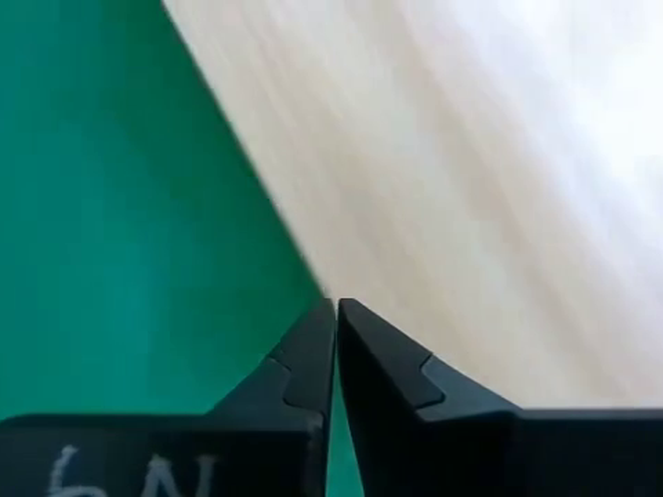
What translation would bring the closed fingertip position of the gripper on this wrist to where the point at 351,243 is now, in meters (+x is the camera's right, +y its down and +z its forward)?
(0.003, -0.020, 0.032)

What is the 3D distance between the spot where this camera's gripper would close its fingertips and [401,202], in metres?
0.052

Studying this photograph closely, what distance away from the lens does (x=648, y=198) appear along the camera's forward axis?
0.154 metres

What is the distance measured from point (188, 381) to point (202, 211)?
6.8cm

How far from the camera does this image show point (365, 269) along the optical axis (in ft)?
0.464

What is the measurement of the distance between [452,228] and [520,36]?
71mm

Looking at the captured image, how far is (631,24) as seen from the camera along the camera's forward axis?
0.527 ft

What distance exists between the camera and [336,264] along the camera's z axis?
0.141 metres

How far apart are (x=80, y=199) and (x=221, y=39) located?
8.8 centimetres

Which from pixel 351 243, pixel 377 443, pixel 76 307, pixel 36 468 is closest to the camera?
pixel 36 468

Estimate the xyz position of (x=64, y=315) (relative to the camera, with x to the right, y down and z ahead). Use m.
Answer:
(-0.106, 0.027, 0.170)

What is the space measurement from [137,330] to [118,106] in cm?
9.4

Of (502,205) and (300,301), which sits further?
(300,301)

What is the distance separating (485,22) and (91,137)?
0.157 m

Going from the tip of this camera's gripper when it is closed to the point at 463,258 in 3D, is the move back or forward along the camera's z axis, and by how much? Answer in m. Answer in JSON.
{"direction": "forward", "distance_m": 0.035}

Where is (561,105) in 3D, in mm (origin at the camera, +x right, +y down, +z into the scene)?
(76, -48, 155)

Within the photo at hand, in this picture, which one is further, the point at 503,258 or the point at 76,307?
the point at 76,307

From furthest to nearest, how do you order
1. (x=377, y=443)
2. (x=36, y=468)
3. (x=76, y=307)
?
(x=76, y=307)
(x=377, y=443)
(x=36, y=468)

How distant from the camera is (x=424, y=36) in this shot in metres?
0.153

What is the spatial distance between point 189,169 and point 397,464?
150 mm

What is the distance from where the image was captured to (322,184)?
0.469 feet

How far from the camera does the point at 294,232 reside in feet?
0.460

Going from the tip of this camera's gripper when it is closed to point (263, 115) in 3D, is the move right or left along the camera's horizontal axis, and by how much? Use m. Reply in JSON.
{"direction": "left", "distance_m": 0.025}

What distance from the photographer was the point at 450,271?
0.473ft

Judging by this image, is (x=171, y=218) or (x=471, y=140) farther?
(x=171, y=218)

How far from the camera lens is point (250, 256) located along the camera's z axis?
0.593 feet

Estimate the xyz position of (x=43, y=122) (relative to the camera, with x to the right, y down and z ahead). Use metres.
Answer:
(-0.121, -0.053, 0.179)
